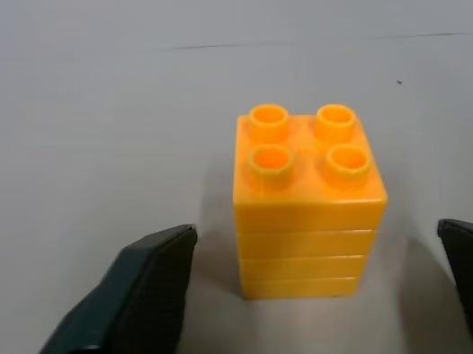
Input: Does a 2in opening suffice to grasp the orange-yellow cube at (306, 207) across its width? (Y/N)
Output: Y
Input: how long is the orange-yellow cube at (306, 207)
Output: roughly 1.9in
